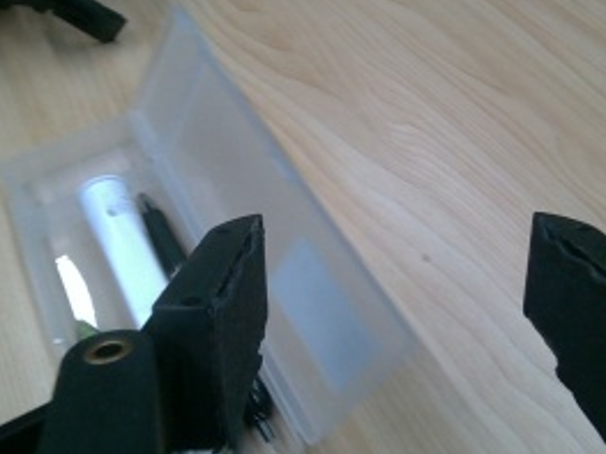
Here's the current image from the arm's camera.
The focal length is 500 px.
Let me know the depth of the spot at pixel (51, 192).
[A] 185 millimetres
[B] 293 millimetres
B
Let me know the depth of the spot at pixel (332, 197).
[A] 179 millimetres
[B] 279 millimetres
B
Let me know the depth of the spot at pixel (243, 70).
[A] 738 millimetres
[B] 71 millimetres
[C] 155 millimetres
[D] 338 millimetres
D
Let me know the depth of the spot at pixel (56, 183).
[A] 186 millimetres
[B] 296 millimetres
B
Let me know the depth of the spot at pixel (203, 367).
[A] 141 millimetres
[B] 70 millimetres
B
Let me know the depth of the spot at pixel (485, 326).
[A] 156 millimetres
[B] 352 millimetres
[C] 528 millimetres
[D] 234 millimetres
D
